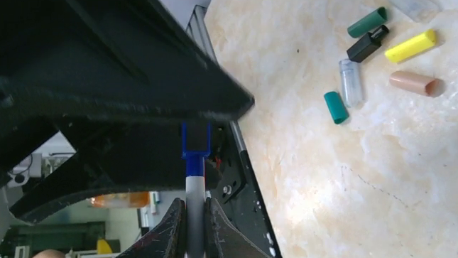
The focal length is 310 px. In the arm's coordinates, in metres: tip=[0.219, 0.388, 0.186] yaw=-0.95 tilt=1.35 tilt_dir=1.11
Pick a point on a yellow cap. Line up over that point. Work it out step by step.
Yellow cap: pixel (422, 42)
Where the gripper would land: (412, 207)
Error right in the picture ≈ 0.027 m
Error up in the picture ≈ 0.115 m
Picture right, in the arm's axes = (cos(yaw), sin(yaw)) = (cos(-0.95), sin(-0.95)) = (0.582, -0.813)
Picture up, in the arm's axes = (-sin(yaw), cos(yaw)) = (0.813, 0.582)
Move = error right × picture right + error up × picture up = 0.027 × (0.582, -0.813) + 0.115 × (0.813, 0.582) = (0.109, 0.045) m
New position = tip + move = (0.219, 0.388) + (0.109, 0.045) = (0.328, 0.433) m
Length of the move = √(0.109² + 0.045²) = 0.118 m
Lined up before the move (within 0.02 m)? 0.118 ≥ 0.02, so no
